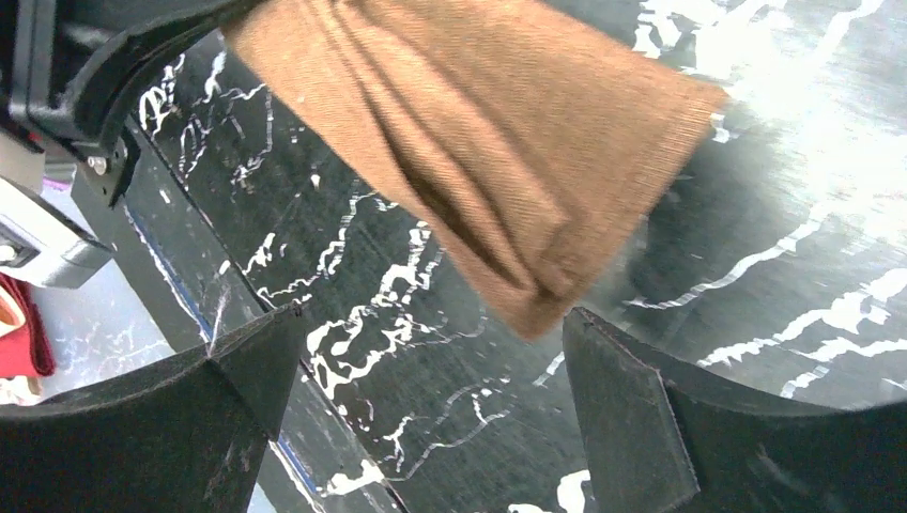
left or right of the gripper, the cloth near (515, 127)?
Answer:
right
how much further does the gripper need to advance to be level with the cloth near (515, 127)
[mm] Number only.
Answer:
75
